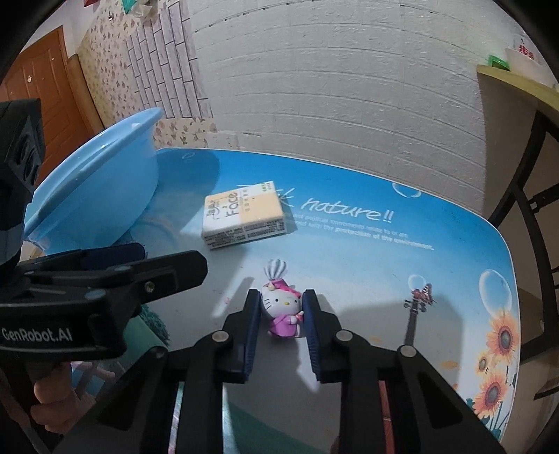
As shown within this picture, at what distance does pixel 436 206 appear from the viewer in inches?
6.96

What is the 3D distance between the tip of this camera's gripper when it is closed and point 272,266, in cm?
2.9

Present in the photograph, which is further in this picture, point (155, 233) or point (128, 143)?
point (155, 233)

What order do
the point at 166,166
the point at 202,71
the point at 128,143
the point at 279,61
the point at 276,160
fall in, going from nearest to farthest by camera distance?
the point at 128,143, the point at 276,160, the point at 166,166, the point at 279,61, the point at 202,71

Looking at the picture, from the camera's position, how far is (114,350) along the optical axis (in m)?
0.041

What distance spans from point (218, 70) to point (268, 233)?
764 millimetres

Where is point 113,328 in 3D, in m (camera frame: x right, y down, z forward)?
(-0.046, 0.024, 0.041)

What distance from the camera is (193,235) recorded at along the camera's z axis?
0.178 metres

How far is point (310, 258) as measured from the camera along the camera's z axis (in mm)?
152

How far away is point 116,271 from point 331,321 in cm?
8.8

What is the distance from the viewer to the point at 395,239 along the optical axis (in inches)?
6.16

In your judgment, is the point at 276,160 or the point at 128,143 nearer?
the point at 128,143

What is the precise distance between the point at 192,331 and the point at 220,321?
0.021m

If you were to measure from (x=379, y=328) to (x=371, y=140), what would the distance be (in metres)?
0.586

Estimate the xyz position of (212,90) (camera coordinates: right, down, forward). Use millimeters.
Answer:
(-263, -583, 654)

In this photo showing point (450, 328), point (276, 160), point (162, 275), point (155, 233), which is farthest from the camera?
point (276, 160)

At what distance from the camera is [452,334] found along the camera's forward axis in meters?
0.099

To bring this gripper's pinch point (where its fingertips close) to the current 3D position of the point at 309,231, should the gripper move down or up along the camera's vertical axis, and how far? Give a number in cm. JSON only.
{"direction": "up", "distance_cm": 4.4}

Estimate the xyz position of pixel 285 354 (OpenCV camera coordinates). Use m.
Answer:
(0.003, 0.066, 0.110)

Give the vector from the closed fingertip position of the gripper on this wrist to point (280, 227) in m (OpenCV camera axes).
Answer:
(-0.001, -0.046, 0.031)

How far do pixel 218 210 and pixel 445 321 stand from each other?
0.622 ft

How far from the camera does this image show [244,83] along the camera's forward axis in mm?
585

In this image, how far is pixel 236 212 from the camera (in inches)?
6.20

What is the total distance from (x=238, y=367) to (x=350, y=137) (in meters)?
0.658

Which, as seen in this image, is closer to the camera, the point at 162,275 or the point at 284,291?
the point at 162,275

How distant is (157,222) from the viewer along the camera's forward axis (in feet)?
0.642

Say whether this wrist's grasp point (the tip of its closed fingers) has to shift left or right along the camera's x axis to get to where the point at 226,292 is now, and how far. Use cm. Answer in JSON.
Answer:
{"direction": "left", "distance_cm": 3.8}
